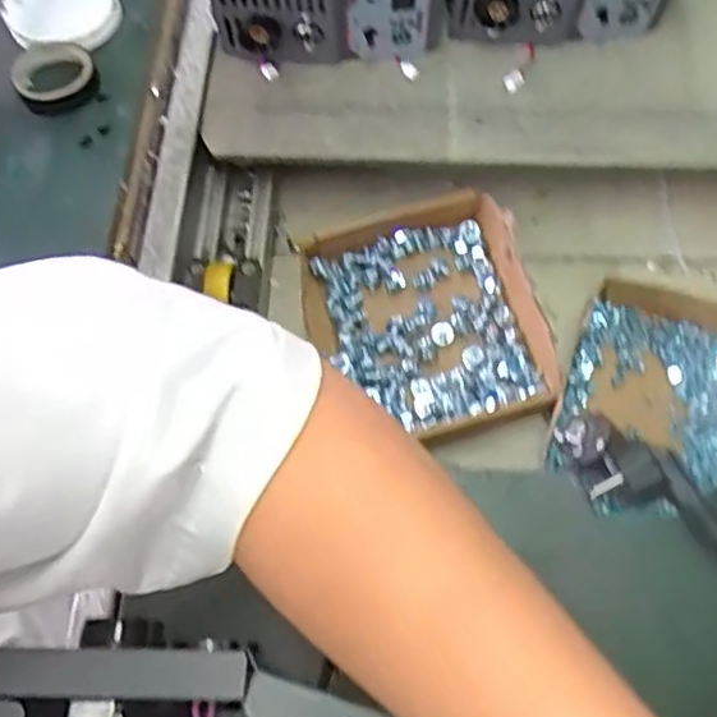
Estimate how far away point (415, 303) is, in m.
0.55
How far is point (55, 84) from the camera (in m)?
0.57
